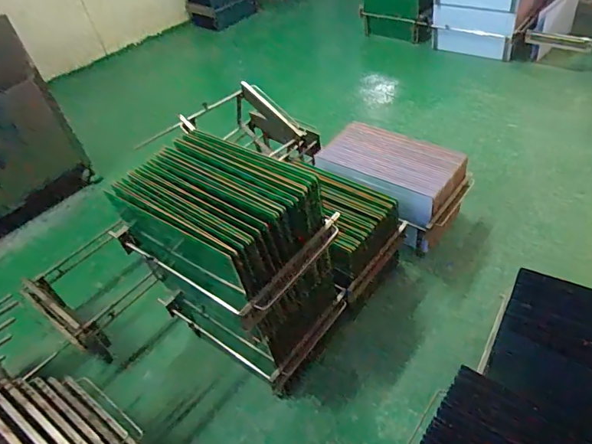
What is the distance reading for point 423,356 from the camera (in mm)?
1619

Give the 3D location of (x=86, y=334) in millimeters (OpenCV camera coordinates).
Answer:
(-766, 413, 1700)

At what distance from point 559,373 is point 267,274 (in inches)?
36.15

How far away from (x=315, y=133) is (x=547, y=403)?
4.831 ft

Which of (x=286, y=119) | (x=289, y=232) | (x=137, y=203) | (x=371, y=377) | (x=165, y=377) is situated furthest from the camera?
(x=286, y=119)

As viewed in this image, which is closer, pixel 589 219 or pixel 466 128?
pixel 589 219

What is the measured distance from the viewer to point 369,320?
1.740 m

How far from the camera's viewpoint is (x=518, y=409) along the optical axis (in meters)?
1.297

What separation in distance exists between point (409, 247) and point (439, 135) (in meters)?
0.951

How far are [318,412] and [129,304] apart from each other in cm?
84.7

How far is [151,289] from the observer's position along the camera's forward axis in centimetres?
184.9

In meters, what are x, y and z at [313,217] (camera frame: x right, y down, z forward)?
(0.051, -0.012, 1.260)

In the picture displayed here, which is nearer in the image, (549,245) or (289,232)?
(289,232)

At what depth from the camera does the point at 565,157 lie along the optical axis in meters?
2.183

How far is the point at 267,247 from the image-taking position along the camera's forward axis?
3.818 feet

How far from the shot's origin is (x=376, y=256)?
1.687 meters

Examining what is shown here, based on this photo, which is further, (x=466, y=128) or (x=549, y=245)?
(x=466, y=128)

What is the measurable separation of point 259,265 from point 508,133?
1972 millimetres

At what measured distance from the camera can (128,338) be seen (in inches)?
71.63

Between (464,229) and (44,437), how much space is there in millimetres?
1708

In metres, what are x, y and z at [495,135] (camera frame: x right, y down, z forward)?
(1.144, -0.499, 2.498)

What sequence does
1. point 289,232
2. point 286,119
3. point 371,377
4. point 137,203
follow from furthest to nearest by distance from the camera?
point 286,119 → point 371,377 → point 137,203 → point 289,232

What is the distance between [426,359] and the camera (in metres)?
1.610
